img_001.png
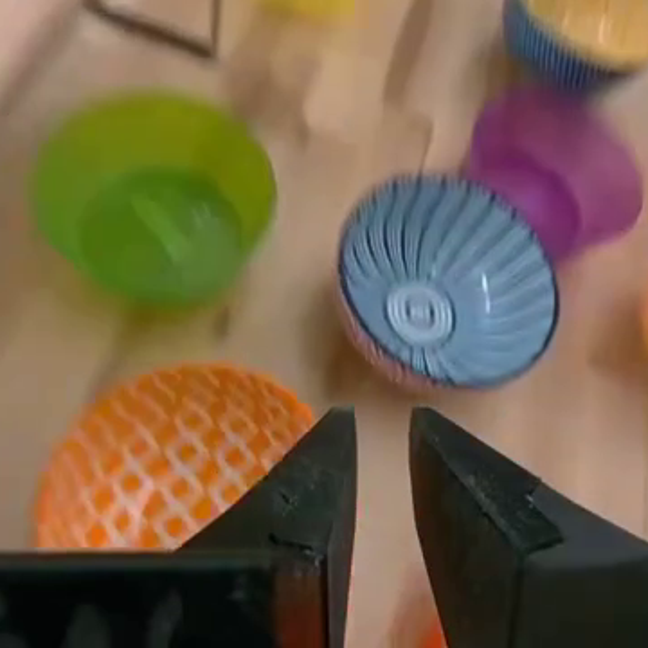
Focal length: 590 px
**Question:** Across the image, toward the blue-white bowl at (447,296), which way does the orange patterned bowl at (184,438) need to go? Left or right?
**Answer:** Right

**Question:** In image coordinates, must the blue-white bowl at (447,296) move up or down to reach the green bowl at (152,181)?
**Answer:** Up

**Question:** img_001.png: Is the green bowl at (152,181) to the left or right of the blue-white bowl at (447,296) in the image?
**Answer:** Left

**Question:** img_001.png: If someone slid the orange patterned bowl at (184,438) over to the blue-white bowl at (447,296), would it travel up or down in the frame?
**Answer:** Up

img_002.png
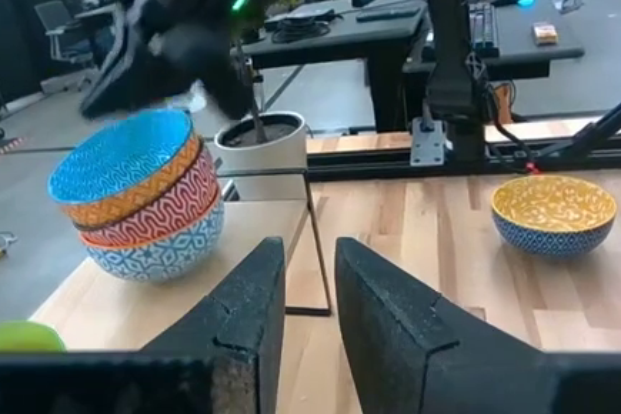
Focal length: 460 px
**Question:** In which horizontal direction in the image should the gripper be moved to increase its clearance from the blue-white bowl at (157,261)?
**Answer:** Right

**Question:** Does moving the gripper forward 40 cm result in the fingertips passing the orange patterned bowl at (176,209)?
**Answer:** Yes

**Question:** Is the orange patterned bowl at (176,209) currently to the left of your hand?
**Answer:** Yes

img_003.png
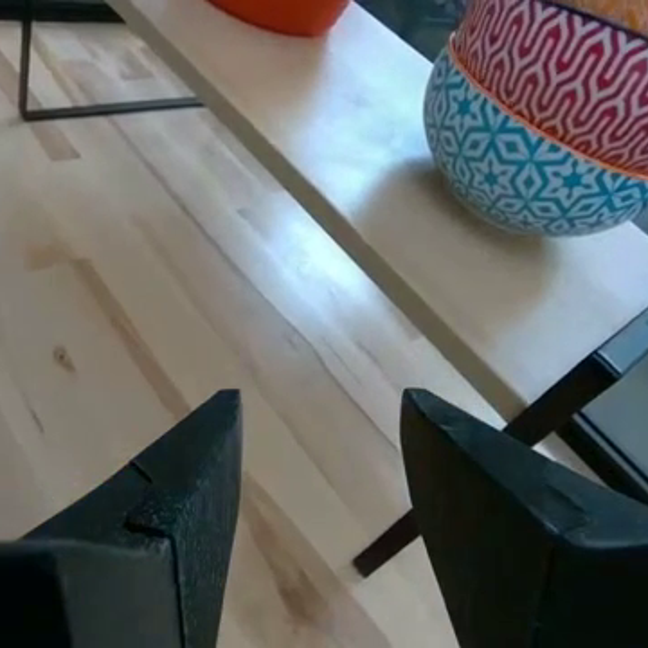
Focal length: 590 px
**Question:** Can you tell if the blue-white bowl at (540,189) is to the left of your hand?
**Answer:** No

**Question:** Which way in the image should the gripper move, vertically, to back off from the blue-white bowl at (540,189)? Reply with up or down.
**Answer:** Down

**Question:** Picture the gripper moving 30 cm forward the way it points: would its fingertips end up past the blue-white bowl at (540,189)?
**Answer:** Yes

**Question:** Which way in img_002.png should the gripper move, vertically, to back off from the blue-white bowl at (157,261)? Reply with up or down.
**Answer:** Up

